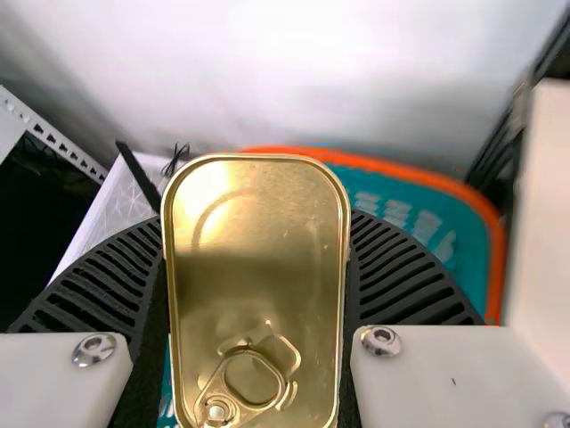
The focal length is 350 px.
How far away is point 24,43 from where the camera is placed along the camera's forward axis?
60.7 centimetres

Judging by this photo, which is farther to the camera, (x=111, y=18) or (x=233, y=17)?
(x=111, y=18)

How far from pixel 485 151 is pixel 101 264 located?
42.8 centimetres

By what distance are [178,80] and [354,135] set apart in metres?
0.294

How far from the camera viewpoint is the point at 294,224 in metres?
0.103

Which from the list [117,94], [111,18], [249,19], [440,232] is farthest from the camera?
[117,94]

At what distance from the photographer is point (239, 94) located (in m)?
0.531

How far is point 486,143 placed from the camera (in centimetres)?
41.7

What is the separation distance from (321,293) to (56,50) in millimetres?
702

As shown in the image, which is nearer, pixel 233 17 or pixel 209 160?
pixel 209 160

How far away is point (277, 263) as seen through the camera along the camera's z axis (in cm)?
10.5

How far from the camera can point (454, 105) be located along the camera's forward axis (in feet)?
1.333

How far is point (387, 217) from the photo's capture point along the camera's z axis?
0.392m

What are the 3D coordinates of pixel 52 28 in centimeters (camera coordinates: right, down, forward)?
(-36.8, -28.4, 54.3)

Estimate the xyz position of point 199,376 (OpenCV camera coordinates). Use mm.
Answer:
(-26, 52, 106)

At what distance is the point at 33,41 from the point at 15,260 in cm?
44.6

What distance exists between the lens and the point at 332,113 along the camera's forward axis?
49.4 centimetres

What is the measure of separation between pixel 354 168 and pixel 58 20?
50.6 centimetres

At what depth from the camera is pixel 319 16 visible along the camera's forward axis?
363 millimetres

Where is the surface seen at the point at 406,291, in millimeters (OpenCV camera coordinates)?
(30, 21, 87)

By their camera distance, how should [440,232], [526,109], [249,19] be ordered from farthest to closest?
[249,19], [440,232], [526,109]

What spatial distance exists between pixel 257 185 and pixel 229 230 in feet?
0.052

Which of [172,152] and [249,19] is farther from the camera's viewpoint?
[172,152]
